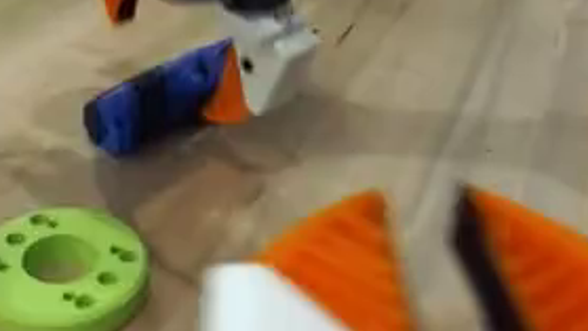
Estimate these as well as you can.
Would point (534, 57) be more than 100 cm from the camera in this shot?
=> Nope.
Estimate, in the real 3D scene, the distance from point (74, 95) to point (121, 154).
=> 8.8 cm.
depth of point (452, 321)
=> 40.2 cm.
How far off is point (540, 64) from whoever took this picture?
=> 67.7 cm.
